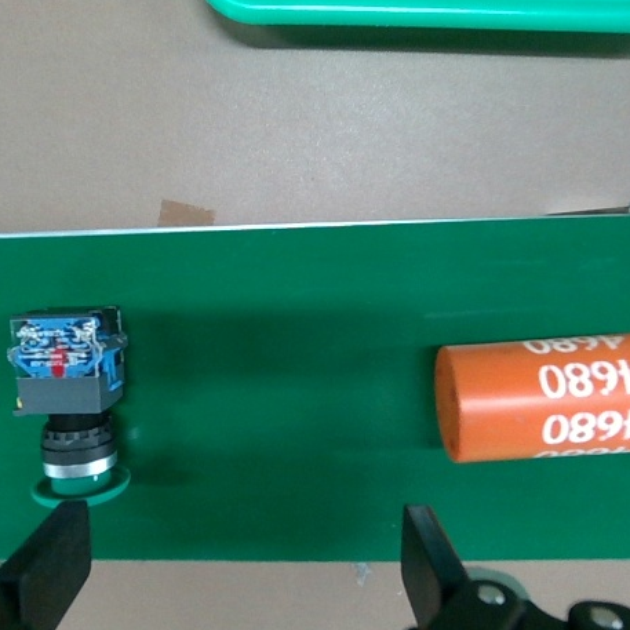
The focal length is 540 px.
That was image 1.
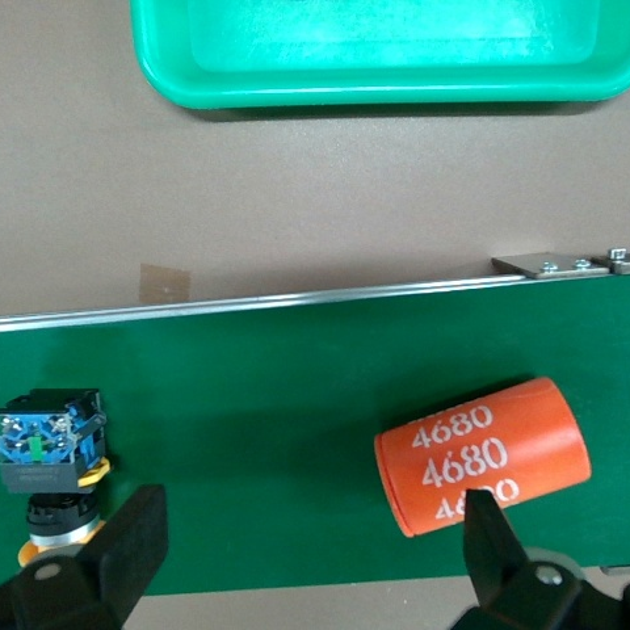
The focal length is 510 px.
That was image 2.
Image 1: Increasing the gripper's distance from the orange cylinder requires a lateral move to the left.
